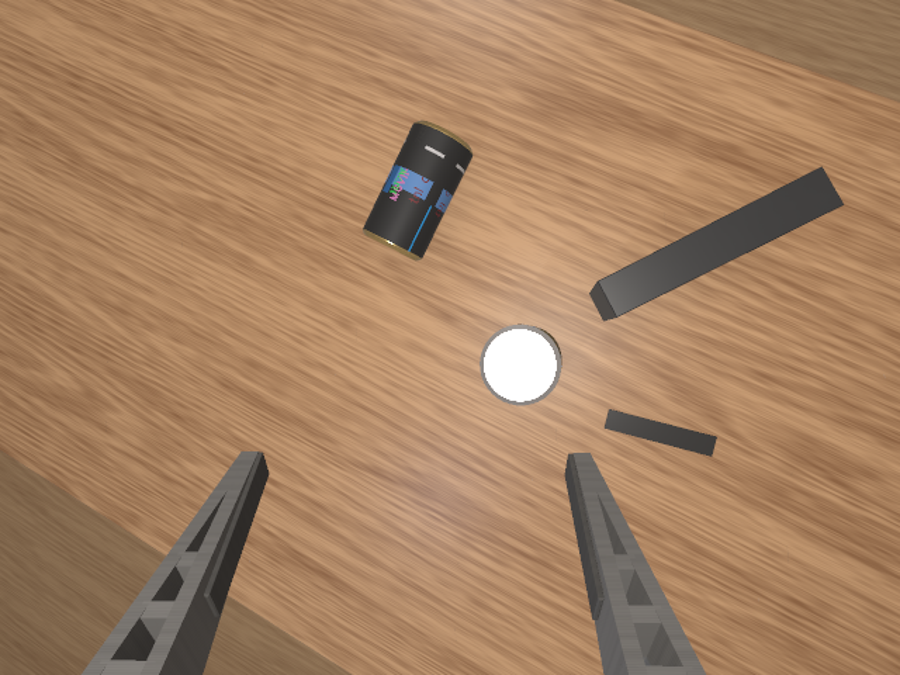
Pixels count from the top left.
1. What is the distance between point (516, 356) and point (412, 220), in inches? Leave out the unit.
6.8
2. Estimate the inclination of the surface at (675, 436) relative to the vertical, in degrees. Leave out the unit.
89
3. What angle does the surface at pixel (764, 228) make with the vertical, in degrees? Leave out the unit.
90
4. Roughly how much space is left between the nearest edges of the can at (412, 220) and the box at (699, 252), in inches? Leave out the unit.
6.4
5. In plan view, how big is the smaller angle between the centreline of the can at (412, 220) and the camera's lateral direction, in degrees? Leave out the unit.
63
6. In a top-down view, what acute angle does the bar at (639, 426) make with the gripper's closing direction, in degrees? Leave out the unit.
13
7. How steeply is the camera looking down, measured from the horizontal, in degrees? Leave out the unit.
79
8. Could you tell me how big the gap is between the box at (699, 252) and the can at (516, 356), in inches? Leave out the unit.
1.9
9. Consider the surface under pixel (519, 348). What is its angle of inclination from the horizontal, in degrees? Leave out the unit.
0
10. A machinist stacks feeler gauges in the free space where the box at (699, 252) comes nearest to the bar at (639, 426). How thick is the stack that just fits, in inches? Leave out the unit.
3.4
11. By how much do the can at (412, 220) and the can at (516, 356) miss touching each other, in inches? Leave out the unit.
4.4
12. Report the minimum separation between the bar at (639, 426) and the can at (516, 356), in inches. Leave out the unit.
2.4
